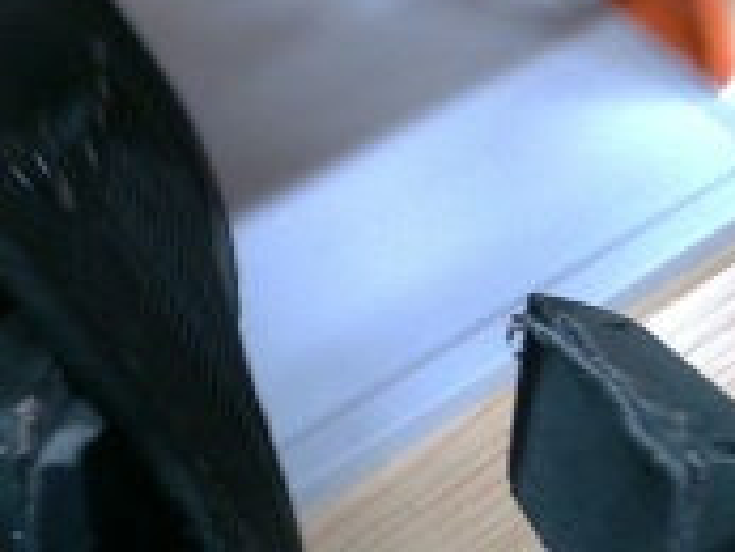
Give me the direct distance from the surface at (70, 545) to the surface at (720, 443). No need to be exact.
About 5cm
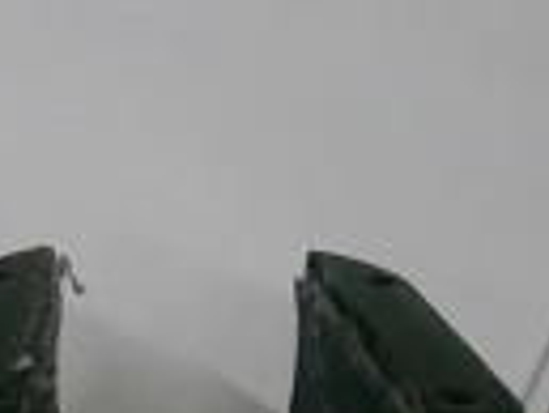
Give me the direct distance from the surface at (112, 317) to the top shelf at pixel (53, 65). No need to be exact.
About 7cm
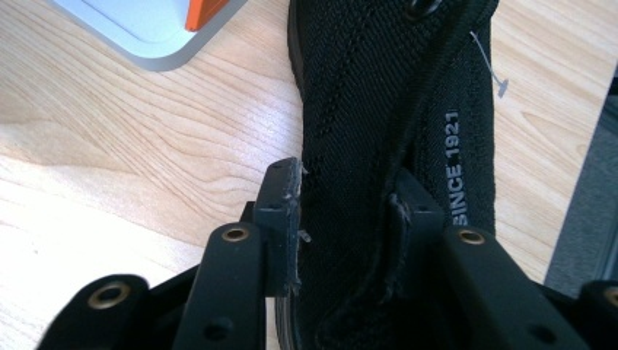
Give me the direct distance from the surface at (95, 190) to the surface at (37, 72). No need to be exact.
About 8cm
